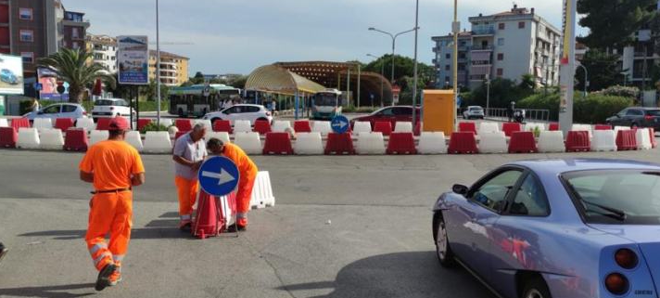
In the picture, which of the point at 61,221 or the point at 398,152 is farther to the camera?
the point at 398,152

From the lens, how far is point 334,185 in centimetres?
1223

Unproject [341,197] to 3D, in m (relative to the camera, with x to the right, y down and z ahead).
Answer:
(0.22, 0.91, 10.75)

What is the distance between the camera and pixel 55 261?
6052 millimetres

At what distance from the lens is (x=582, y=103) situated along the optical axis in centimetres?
4869

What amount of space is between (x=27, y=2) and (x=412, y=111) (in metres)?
61.3

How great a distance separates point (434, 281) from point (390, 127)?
19.7 m

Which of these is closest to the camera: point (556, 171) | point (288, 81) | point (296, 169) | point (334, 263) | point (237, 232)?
point (556, 171)

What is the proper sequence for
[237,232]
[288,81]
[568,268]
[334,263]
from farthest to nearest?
[288,81] → [237,232] → [334,263] → [568,268]

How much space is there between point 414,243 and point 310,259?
1535 millimetres

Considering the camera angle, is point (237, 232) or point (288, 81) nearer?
point (237, 232)

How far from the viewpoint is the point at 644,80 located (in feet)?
244

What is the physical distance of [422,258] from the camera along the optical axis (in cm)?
645

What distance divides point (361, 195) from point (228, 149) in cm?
422

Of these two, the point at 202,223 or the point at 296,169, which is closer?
the point at 202,223

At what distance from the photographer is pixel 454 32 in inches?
1071

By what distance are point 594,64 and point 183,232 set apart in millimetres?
75308

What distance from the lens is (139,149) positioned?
60.3 ft

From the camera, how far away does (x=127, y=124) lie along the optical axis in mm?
5429

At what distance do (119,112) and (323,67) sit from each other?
134ft

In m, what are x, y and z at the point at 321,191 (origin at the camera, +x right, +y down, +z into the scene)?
(-0.18, 0.85, 11.39)

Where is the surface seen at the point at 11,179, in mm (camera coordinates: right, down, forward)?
(-6991, 673, 12192)

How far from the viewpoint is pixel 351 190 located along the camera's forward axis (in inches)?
454
